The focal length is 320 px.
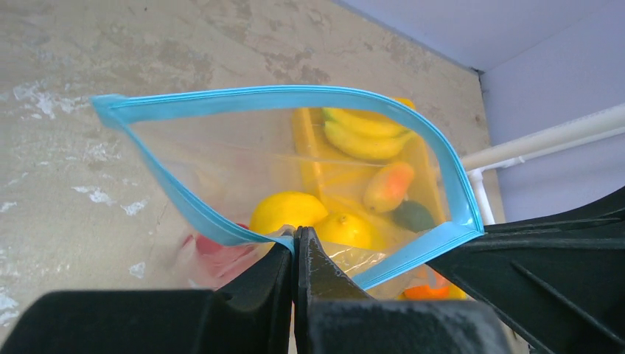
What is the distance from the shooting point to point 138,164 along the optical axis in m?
0.375

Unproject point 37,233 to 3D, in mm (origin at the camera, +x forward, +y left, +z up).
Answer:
(311, 279, -53)

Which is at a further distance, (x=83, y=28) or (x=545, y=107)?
(x=545, y=107)

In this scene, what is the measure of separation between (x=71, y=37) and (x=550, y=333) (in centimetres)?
51.7

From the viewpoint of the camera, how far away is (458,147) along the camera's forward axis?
2.408ft

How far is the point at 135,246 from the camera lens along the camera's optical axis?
1.155 feet

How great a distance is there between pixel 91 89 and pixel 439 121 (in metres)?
0.651

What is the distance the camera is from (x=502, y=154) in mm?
465

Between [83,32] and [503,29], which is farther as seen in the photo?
[503,29]

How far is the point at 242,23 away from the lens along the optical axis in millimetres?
506

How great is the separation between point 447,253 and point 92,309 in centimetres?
14.2

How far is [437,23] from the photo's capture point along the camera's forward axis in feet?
2.444

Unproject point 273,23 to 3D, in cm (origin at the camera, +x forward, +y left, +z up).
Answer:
(54.0, 7.5, 26.8)

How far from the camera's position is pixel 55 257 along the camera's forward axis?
314 mm

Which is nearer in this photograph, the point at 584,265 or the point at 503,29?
the point at 584,265

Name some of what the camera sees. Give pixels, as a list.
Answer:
- peach-coloured fruit (388, 186)

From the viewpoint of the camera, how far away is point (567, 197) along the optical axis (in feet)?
2.303

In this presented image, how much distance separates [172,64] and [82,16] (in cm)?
10.9
